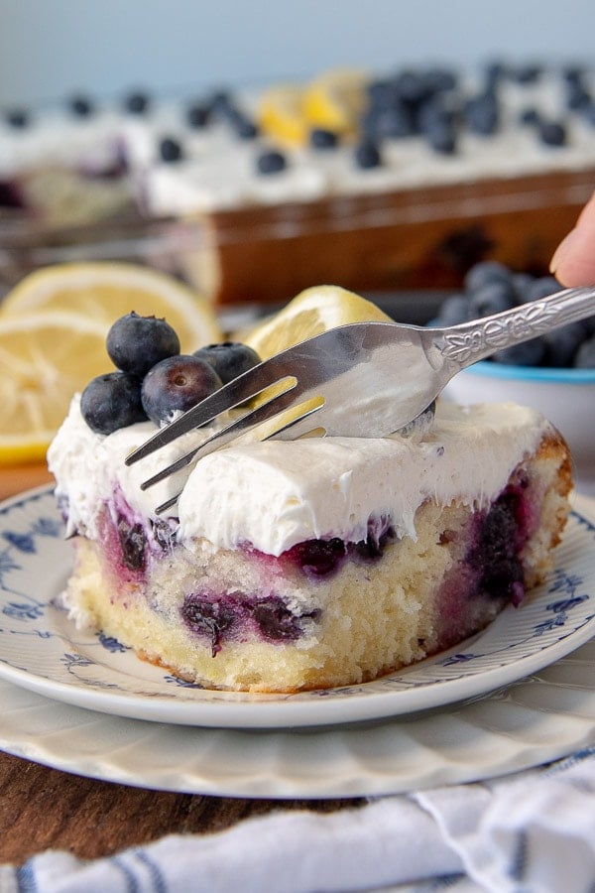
Q1. How long is the whipped cream topping at (297,476) please in centimetres? Reply in plain English.
A1. Probably 9.7 centimeters.

Q2. What's the straight distance from the whipped cream topping at (297,476) over to the lemon wedge at (311,318) in centimetres? Reply in plain English.
A2. Around 6.1 centimeters, point to point.

